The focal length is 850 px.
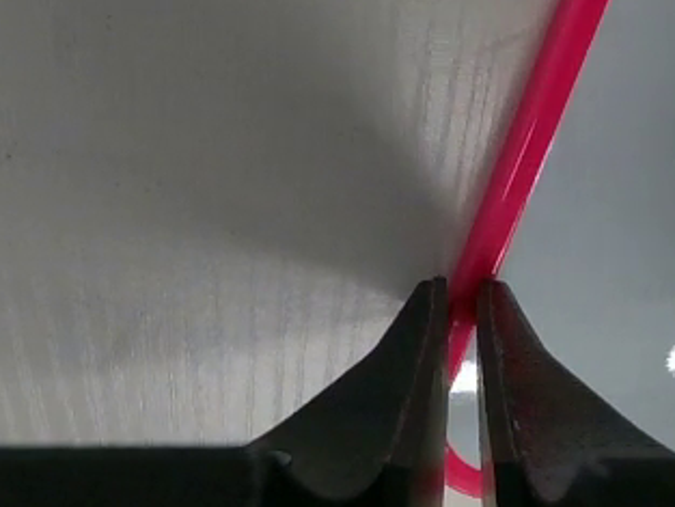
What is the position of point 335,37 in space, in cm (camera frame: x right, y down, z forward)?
(-0.1, -3.2, 12.4)

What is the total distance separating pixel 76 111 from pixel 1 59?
0.039 feet

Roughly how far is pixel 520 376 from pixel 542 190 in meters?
0.06

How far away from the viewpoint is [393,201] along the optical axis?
13.9cm

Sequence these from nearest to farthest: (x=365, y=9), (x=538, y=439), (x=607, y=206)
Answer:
1. (x=538, y=439)
2. (x=365, y=9)
3. (x=607, y=206)

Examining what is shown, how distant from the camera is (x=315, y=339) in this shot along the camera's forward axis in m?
0.15

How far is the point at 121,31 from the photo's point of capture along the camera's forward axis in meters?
0.12

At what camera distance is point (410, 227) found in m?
0.14

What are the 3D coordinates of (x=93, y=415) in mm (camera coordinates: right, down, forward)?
(-43, 28, 153)

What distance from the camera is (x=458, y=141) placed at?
0.14 meters

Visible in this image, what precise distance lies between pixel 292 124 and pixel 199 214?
21mm

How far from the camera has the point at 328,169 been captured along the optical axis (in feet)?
0.44

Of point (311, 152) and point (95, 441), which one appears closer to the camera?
point (311, 152)

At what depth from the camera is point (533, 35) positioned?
0.418ft

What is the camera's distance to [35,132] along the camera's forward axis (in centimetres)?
12.5

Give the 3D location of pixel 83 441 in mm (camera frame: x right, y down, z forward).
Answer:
(-45, 33, 155)

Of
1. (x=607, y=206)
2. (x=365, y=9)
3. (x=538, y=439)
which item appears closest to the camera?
(x=538, y=439)

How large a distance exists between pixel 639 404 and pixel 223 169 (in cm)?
10.3

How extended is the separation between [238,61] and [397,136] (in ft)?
0.09

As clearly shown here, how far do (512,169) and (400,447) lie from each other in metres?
0.07

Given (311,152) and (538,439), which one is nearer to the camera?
(538,439)

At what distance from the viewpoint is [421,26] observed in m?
0.12

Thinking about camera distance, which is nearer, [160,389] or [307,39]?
[307,39]
